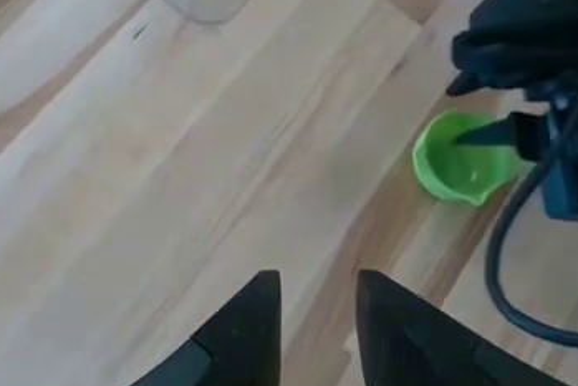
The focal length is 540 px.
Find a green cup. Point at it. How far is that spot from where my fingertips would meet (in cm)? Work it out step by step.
Where the fingertips would meet: at (324, 297), depth ≈ 11.0 cm
Green cup: at (461, 171), depth ≈ 39.7 cm
Ahead = object depth - fingertip depth = 39.7 - 11.0 = 28.7 cm
Right of the fingertips ≈ 12.8 cm
Down from the fingertips ≈ -4.3 cm
Straight-line distance = sqrt(ahead^2 + right^2 + down^2) = sqrt(28.7^2 + 12.8^2 + (-4.3)^2) = 31.7 cm
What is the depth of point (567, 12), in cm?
26.0
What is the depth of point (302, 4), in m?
0.428
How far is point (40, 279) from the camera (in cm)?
35.0
